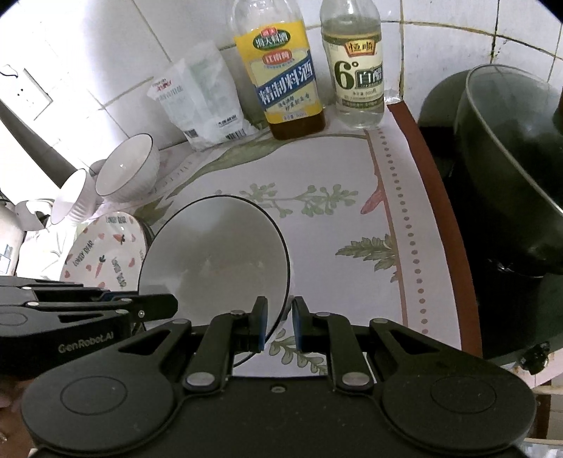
Please compute the straight-line distance between the spot at <168, 246> and the spot at <165, 262>. (in mm) Just the number.
Answer: 12
Estimate the extra distance from the camera to the spot at <409, 43> compared with the spot at <370, 27>. (in mm) Just the number.
Answer: 48
Work out how far the spot at <124, 400> is from the camera's viewpoint. (in mm) Just the number.
Answer: 43
